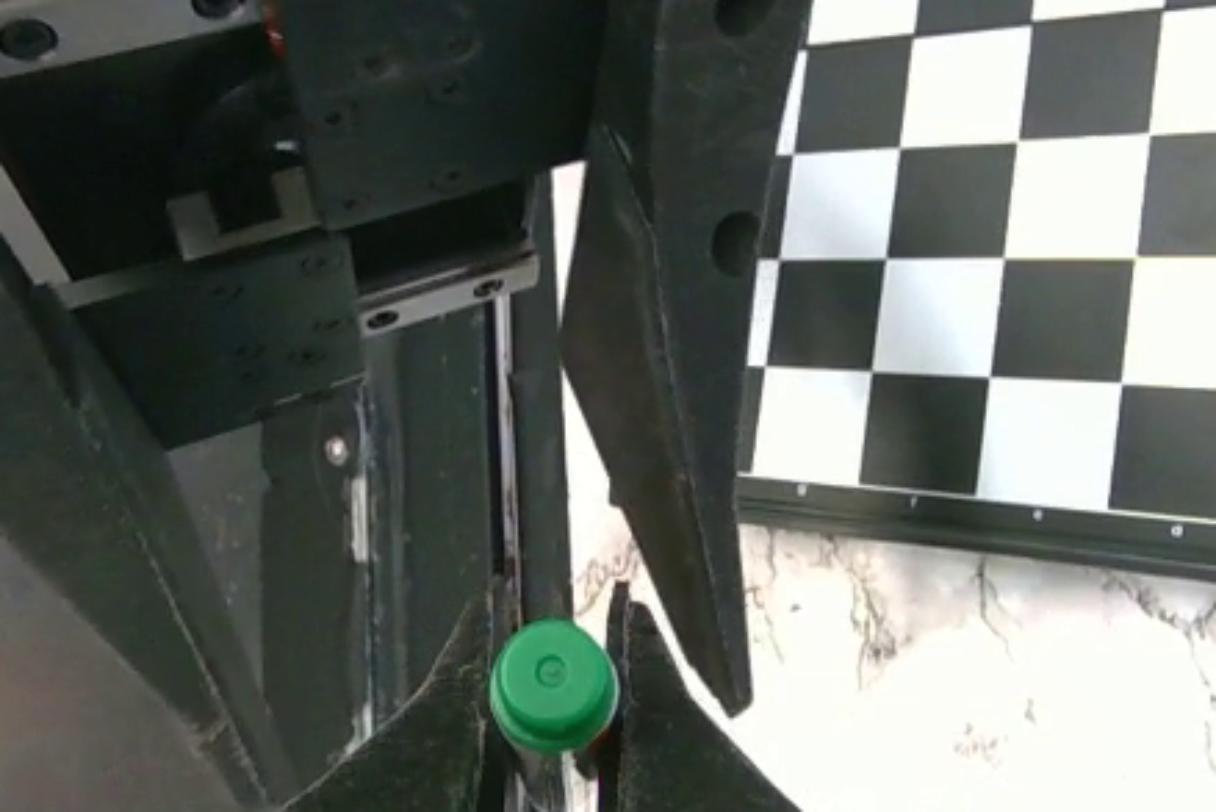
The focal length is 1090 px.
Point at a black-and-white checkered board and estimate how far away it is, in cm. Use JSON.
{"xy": [1128, 270], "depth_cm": 30.1}
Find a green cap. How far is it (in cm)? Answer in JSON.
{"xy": [549, 672], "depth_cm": 10.9}
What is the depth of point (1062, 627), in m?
0.320
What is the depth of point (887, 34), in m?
0.344
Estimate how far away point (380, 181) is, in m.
0.144
